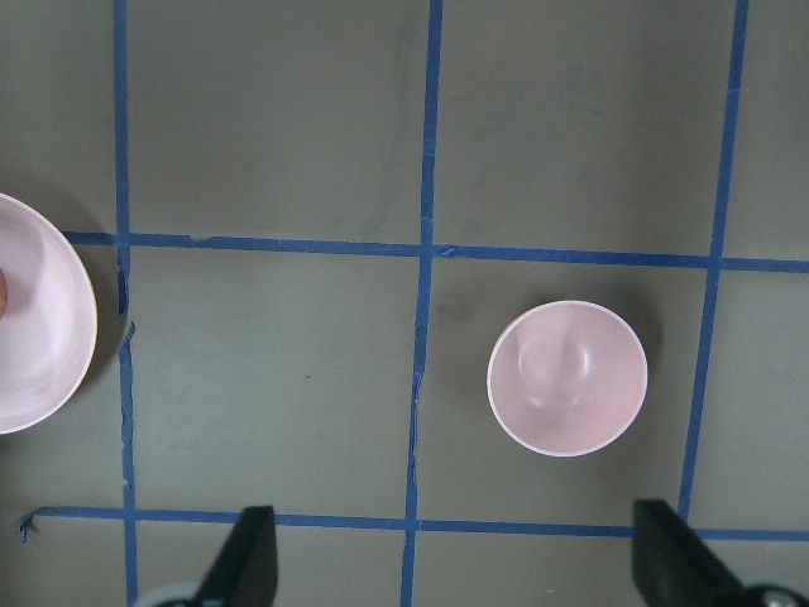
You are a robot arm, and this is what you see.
- Depth of the bowl at column 569, row 372 from the viewer?
A. 49.6 centimetres B. 23.2 centimetres
- A.
- Is the bowl at column 569, row 372's width bigger than 20 centimetres?
A. No B. Yes
- A.
